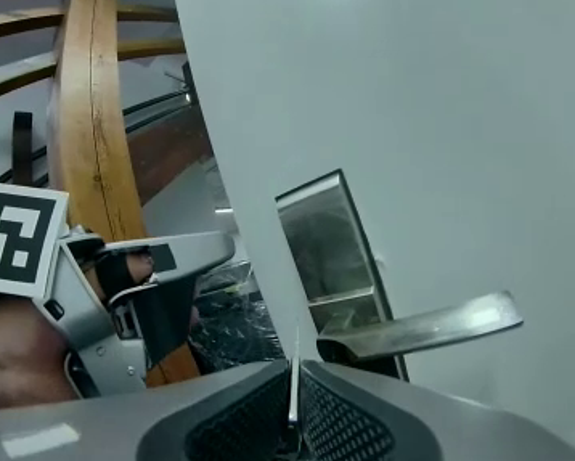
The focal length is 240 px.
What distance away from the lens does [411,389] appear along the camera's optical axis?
67mm

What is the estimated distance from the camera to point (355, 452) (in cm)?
5.8

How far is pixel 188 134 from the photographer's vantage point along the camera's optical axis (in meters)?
0.901

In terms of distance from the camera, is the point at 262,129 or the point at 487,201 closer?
the point at 487,201

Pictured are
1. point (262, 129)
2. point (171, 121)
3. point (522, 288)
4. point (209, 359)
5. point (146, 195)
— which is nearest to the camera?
point (522, 288)

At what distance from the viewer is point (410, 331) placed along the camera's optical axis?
0.416ft

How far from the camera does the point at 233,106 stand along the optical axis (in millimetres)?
250

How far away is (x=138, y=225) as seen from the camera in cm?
46.8

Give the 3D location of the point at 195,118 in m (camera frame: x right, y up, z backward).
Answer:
(-0.392, 0.476, -0.958)

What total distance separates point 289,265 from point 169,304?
0.375 feet

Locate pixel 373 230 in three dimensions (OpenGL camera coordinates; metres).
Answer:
(0.070, 0.000, -0.191)

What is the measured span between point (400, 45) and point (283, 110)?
11.8 cm

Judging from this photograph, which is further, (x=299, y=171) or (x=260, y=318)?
(x=260, y=318)

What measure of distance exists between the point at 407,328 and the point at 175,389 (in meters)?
0.126

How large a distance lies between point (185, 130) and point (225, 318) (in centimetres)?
76.4

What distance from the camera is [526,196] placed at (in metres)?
0.131

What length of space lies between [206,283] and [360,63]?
101.6 centimetres

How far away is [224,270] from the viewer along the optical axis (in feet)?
3.439

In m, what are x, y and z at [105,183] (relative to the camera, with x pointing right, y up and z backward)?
(-0.367, 0.097, -0.429)

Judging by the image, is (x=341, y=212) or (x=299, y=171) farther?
(x=299, y=171)

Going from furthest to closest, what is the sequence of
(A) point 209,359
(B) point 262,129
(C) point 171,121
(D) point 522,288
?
1. (A) point 209,359
2. (C) point 171,121
3. (B) point 262,129
4. (D) point 522,288

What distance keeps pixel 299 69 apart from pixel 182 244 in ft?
0.614

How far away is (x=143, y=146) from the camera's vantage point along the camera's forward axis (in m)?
0.708
